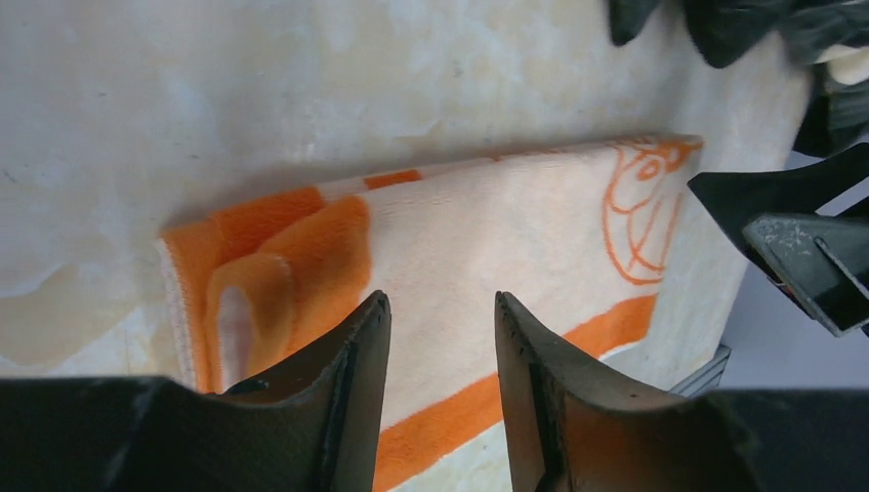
the towel at x=544, y=224 approach depth from the jaw tips	3.4 in.
sideways alignment to the towel at x=544, y=224	Right 2.2 in.
